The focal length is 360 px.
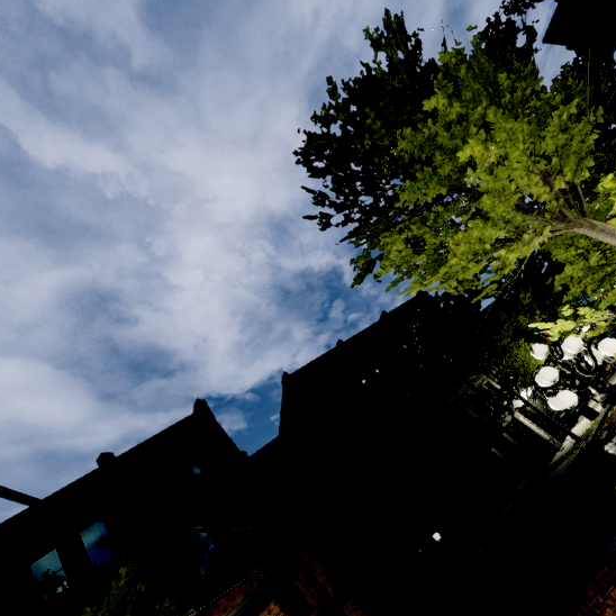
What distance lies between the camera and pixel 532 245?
5.88m

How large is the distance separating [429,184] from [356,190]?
2.51m

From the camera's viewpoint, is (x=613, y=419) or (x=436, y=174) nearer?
(x=436, y=174)

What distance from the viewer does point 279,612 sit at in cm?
1415

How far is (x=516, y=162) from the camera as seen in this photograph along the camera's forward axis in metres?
5.97

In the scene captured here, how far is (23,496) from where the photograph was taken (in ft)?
6.54

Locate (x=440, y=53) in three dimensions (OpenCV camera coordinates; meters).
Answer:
(2.17, -4.13, 5.90)

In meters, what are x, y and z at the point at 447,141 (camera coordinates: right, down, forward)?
(2.36, -2.78, 6.01)

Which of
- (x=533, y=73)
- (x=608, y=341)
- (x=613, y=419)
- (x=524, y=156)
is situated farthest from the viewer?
(x=613, y=419)

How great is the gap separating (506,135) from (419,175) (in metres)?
1.41

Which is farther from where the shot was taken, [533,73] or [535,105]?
[533,73]

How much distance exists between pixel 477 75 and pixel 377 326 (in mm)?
23100

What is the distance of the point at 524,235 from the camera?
230 inches

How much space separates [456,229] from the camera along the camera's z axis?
21.3 ft

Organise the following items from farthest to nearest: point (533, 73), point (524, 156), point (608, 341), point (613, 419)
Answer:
point (613, 419)
point (533, 73)
point (524, 156)
point (608, 341)

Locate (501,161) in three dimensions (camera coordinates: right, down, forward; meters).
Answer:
(3.00, -2.25, 5.51)

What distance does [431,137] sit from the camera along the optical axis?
6206 millimetres

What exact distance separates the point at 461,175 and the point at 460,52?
178 cm

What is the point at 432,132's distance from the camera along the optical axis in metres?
5.97

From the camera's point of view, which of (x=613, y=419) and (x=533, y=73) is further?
(x=613, y=419)

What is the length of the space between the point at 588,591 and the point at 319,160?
11.8 metres

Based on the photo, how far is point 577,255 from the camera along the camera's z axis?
6791 millimetres

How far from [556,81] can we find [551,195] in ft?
9.07
